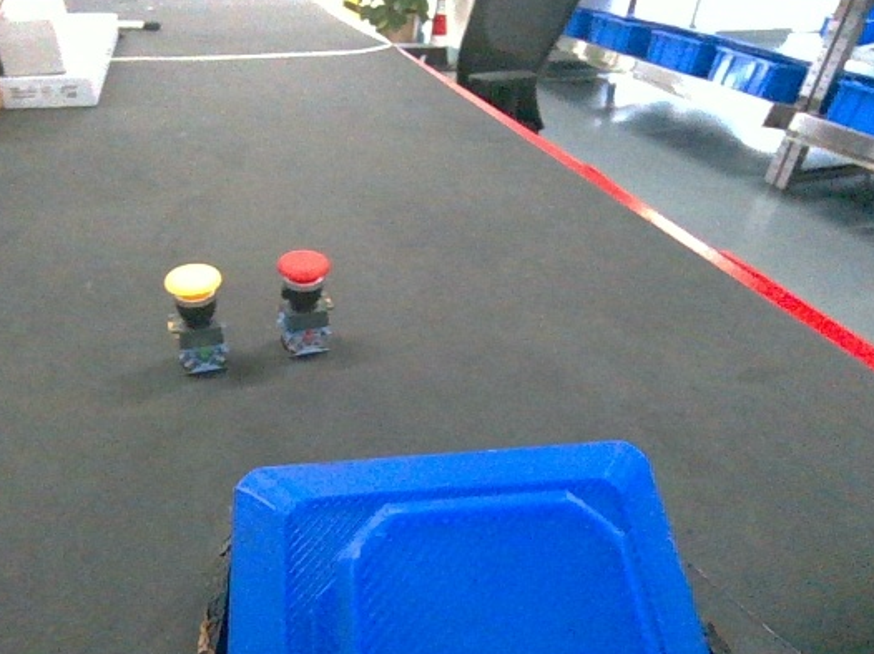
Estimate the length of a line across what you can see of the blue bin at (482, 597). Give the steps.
Physical span ≈ 4.7 cm
Edges: (231, 597), (690, 597)
Span in the image = 690 − 231 = 459 px
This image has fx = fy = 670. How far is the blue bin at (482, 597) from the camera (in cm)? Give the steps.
Depth = focal length × physical span / span in the image = 670 × 4.7 / 459 = 6.9 cm
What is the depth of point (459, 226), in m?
0.752
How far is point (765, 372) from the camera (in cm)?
54.1
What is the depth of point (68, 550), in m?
0.378
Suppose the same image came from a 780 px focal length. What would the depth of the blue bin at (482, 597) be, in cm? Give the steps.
Depth = focal length × physical span / span in the image = 780 × 4.7 / 459 = 8.0 cm
